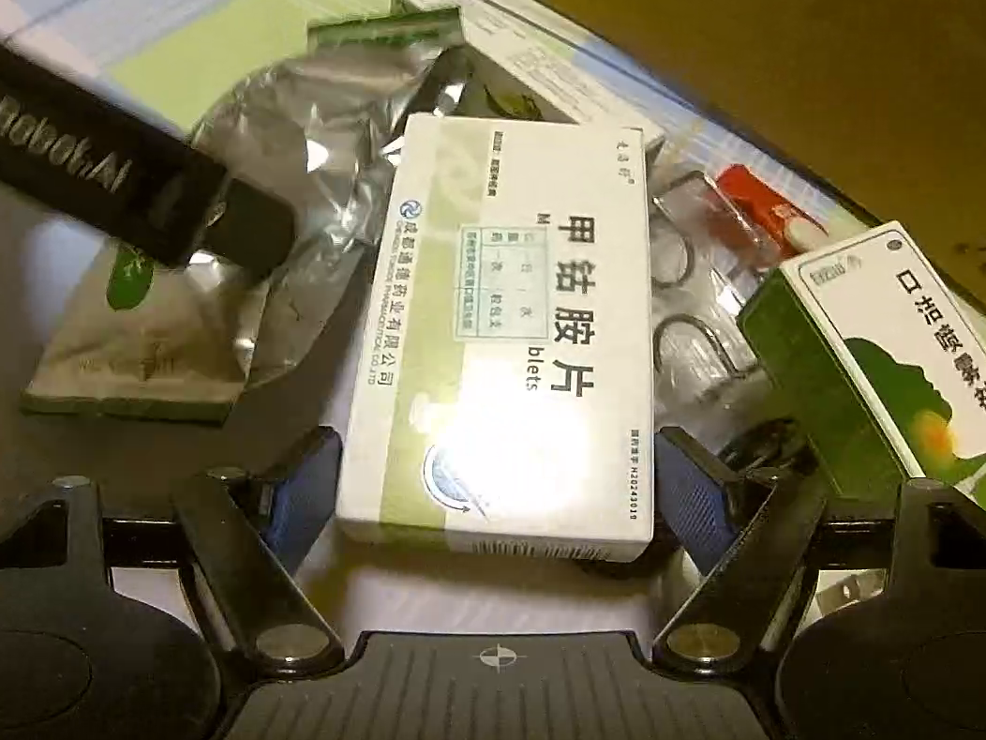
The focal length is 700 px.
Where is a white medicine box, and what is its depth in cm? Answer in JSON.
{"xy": [514, 327], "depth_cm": 14.8}
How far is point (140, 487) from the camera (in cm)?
17.0
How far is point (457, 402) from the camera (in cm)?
13.9
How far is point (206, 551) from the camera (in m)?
0.072
